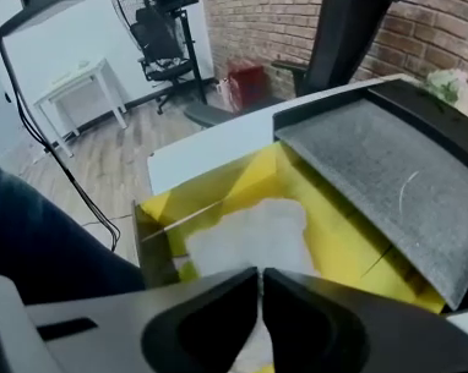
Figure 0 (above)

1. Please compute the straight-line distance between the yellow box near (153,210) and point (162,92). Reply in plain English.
roughly 8.4 ft
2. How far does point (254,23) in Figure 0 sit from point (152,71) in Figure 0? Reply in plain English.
About 3.9 ft apart.
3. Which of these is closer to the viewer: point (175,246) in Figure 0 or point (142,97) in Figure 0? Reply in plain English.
Point (175,246) in Figure 0, by the look of it.
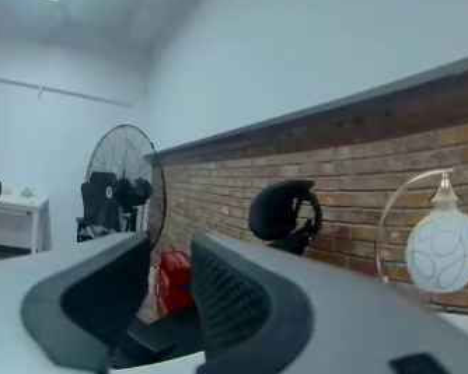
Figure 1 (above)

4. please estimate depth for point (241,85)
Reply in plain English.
Around 3.5 ft.
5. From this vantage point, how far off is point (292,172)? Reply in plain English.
Maybe 3.3 ft.
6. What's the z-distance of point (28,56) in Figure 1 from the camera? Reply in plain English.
Looks like 4.7 ft.
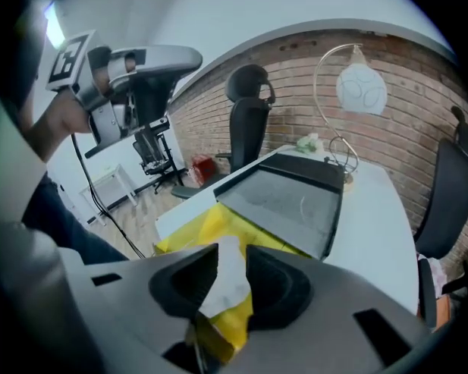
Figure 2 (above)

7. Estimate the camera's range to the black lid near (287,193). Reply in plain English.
Close to 0.6 ft.
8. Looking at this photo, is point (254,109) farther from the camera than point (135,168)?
No
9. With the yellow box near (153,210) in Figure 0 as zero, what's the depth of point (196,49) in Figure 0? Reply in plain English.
It's 5.7 ft deeper.
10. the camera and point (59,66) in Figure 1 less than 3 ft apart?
No
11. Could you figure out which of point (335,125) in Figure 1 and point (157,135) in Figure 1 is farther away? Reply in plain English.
Point (157,135) in Figure 1 is further away.
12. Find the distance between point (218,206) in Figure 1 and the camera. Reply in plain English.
That's 4.7 ft.
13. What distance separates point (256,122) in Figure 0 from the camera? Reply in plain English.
Its depth is about 0.9 ft.
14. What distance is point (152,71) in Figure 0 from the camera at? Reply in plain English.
Maybe 5.5 ft.
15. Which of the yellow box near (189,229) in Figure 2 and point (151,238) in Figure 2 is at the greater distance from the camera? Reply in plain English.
Probably point (151,238) in Figure 2.
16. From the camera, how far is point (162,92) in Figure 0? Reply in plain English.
That's 7.3 ft.
